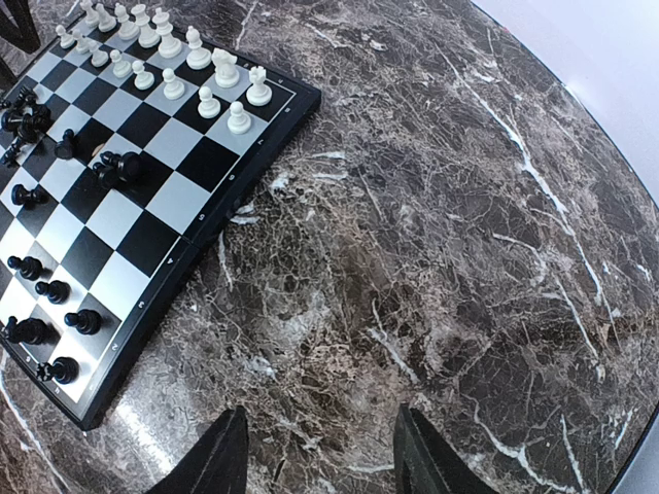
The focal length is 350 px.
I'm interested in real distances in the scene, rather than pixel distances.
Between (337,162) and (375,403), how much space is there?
0.538ft

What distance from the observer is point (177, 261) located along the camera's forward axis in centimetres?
19.9

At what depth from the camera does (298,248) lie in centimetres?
22.5

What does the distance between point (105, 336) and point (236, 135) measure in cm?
15.4

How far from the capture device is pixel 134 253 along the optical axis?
0.197 meters

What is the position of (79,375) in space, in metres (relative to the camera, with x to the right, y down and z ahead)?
(-0.148, 0.078, 0.174)

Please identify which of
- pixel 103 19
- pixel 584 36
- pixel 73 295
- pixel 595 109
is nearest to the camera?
pixel 73 295

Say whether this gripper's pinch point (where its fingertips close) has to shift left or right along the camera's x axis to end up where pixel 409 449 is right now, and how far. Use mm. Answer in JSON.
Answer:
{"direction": "right", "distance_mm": 24}

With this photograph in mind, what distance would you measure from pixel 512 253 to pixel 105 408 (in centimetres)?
30.2

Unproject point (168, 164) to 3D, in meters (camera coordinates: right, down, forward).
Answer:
(-0.100, -0.055, 0.214)

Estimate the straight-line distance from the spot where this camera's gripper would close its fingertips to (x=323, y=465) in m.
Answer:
0.127

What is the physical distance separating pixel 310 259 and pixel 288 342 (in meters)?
0.053

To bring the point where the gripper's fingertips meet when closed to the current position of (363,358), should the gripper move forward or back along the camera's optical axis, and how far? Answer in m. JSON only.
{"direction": "forward", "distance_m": 0.117}

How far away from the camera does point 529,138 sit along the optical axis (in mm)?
270

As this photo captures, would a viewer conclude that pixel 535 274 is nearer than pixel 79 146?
No

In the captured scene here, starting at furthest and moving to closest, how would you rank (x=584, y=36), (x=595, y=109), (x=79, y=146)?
1. (x=595, y=109)
2. (x=584, y=36)
3. (x=79, y=146)

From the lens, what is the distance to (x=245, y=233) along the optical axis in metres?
0.224

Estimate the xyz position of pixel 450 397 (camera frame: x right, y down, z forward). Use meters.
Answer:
(0.086, 0.099, 0.208)

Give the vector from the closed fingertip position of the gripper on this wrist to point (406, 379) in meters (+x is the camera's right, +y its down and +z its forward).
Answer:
(0.054, 0.031, 0.115)

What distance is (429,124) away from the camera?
261 mm

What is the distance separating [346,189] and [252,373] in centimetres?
13.4

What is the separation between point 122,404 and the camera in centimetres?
18.7

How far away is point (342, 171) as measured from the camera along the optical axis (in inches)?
9.53

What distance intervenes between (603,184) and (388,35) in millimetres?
257

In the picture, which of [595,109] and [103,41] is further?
[595,109]

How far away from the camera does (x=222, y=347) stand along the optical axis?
0.671 feet
